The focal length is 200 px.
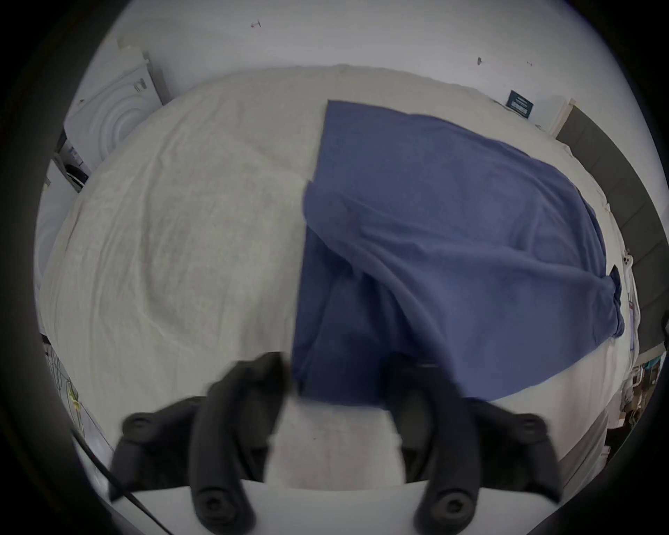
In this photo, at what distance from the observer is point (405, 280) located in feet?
0.495

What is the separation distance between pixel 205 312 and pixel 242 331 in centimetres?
3.3

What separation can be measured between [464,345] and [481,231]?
0.102m

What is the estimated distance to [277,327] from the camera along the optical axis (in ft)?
0.378

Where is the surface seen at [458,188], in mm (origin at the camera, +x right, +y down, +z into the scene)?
(126, -82, 166)

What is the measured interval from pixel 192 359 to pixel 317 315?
0.095m

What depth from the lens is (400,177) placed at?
16.8 cm

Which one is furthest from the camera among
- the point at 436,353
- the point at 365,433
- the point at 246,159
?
the point at 246,159

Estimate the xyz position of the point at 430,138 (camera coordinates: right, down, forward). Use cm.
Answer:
(12.4, -16.9, 20.2)

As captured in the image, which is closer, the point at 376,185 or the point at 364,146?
the point at 376,185

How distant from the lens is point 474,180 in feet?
0.569

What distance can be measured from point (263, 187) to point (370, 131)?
146mm

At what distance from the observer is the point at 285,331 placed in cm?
11.4

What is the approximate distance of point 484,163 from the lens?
0.190m

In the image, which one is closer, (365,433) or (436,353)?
(365,433)

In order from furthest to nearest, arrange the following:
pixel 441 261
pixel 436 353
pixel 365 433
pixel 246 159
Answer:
1. pixel 246 159
2. pixel 441 261
3. pixel 436 353
4. pixel 365 433

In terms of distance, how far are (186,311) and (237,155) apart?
17.6 centimetres

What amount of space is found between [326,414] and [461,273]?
6.14 inches

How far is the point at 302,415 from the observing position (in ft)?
0.309

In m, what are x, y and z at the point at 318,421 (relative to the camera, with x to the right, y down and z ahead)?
(-0.010, 0.089, 0.093)

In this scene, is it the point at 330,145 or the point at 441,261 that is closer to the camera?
the point at 441,261

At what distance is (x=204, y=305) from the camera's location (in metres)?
0.119

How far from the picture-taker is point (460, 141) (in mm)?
207
